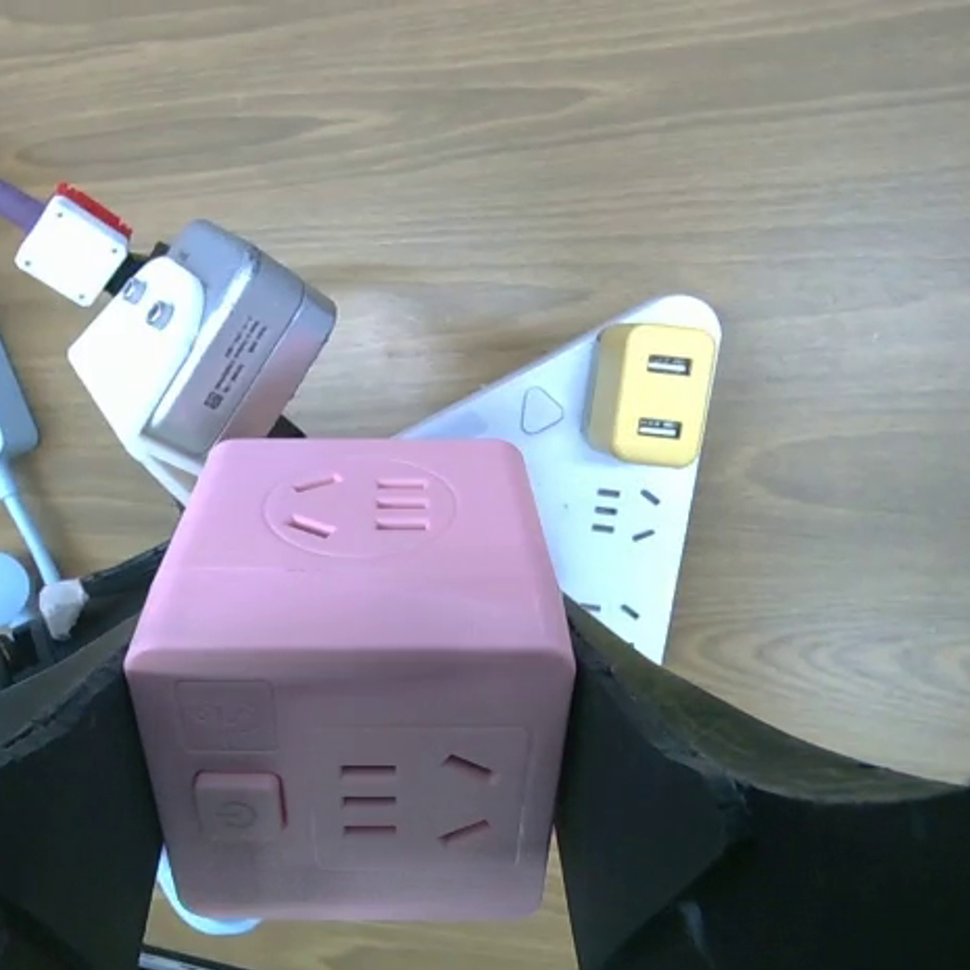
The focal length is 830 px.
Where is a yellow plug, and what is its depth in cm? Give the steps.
Position in the image: (653, 370)
Opposite edges: (639, 464), (660, 326)
Size in pixels = sqrt((660 - 639)**2 + (464 - 326)**2) = 140 px
True size ~ 4.1 cm
Distance = focal length * true size / size in pixels = 830 * 4.1 / 140 = 24.3 cm
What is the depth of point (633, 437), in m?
0.24
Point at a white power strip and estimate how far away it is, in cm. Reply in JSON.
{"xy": [612, 516], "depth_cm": 28.8}
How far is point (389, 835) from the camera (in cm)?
11.0
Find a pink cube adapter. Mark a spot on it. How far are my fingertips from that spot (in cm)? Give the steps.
Where the fingertips would meet: at (362, 613), depth ~ 14.9 cm
Pink cube adapter: at (349, 666), depth ~ 9.8 cm
Ahead = object depth - fingertip depth = 9.8 - 14.9 = -5.1 cm
Right of the fingertips ~ 0.0 cm
Down from the fingertips ~ 0.0 cm
Total distance = sqrt(ahead**2 + right**2 + down**2) = sqrt((-5.1)**2 + 0.0**2 + 0.0**2) = 5.1 cm
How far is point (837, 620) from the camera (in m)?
0.30
